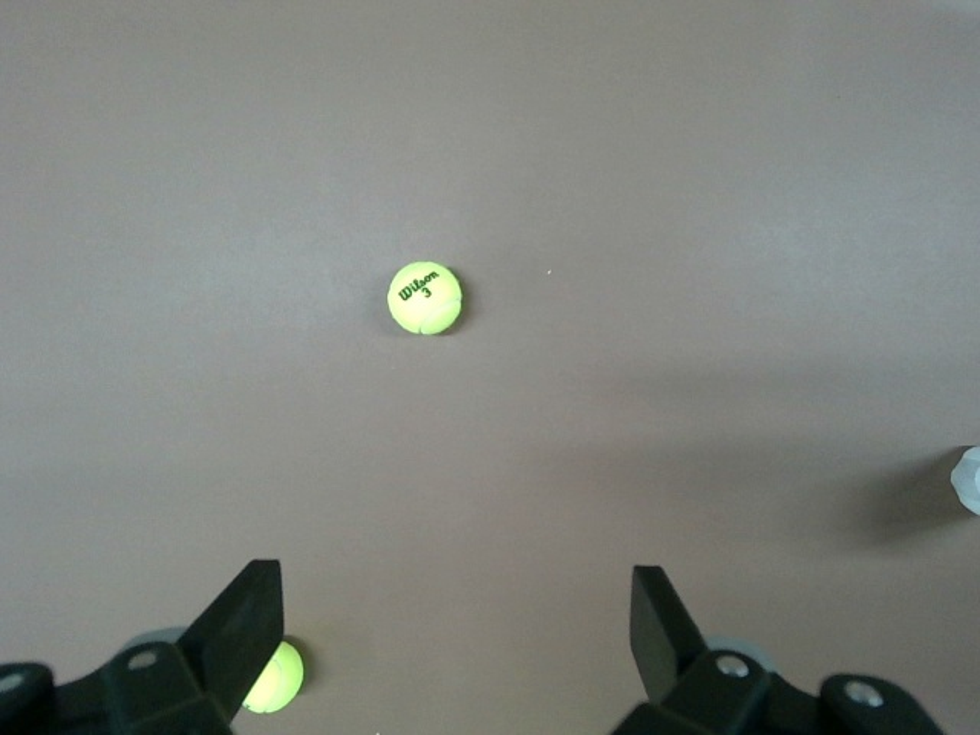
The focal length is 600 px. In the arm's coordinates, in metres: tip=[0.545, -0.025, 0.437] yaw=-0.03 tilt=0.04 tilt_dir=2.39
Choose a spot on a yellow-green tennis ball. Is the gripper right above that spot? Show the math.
Yellow-green tennis ball: pixel (423, 294)
Spot straight below the gripper: (500, 409)
Error right in the image: about -0.064 m
Error up in the image: about 0.113 m
Image right, in the arm's axes = (cos(yaw), sin(yaw)) = (cos(-0.03), sin(-0.03)) = (1.000, -0.030)
Image up, in the arm's axes = (-sin(yaw), cos(yaw)) = (0.030, 1.000)
Move = error right * image right + error up * image up = -0.064 * (1.000, -0.030) + 0.113 * (0.030, 1.000) = (-0.061, 0.115) m
New position = tip + move = (0.545, -0.025) + (-0.061, 0.115) = (0.484, 0.090) m
Length of the move = sqrt((-0.061)^2 + 0.115^2) = 0.130 m
Lined up (within 0.02 m)? 0.130 >= 0.02, so no
